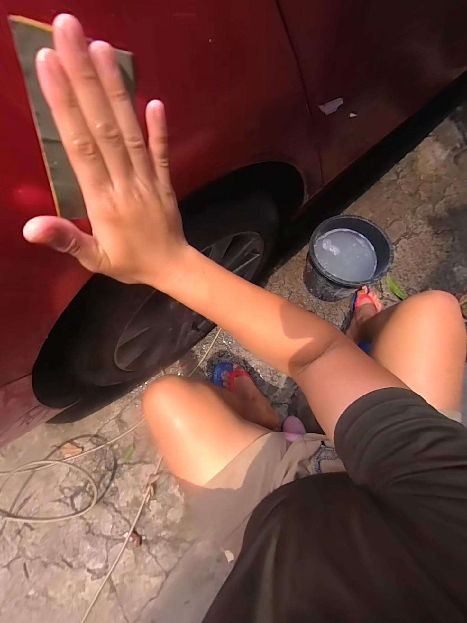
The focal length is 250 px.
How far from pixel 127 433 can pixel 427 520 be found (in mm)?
954

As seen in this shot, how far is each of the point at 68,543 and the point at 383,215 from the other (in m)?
1.71

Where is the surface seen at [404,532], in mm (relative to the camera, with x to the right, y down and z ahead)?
(108, 140, 158)

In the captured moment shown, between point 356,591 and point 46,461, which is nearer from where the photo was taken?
point 356,591

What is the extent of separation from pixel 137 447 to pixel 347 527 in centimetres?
88.2

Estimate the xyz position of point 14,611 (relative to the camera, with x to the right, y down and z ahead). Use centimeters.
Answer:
(-66.1, 90.5, 75.2)

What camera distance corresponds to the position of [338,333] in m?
0.32

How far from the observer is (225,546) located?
17.95 inches

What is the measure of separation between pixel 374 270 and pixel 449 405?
574 mm

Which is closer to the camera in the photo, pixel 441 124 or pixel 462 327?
pixel 462 327

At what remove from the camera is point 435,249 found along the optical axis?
1.08 meters

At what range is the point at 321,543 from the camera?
194 millimetres

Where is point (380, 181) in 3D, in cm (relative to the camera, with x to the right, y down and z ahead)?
(69.9, -61.8, 118.3)

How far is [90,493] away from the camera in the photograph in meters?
0.84

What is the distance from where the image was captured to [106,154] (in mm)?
191

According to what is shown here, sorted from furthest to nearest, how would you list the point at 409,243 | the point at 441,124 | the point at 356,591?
the point at 441,124 → the point at 409,243 → the point at 356,591

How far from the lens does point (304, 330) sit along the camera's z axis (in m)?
0.30

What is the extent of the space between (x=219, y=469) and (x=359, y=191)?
124.1 cm

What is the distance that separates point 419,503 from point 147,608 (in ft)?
3.42

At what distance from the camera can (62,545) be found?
0.79 metres

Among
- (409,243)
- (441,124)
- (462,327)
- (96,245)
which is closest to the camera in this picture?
(96,245)

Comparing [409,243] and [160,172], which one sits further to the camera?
[409,243]

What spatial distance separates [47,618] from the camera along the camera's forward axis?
746 millimetres
